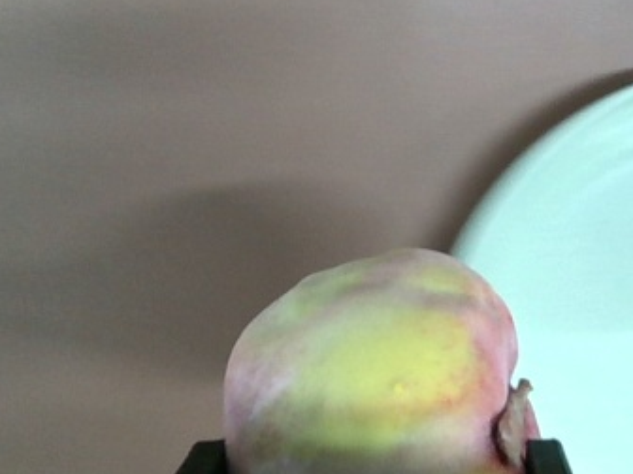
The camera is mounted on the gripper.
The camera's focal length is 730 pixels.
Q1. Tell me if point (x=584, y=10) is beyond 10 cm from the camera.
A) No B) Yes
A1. B)

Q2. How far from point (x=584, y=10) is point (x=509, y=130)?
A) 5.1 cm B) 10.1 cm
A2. A)

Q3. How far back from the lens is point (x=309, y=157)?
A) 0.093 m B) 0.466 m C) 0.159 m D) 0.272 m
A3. D)

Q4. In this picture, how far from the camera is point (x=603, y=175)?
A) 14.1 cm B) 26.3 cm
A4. B)

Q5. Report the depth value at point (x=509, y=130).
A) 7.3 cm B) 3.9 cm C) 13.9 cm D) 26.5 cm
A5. D)

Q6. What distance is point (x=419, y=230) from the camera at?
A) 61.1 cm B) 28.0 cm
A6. B)

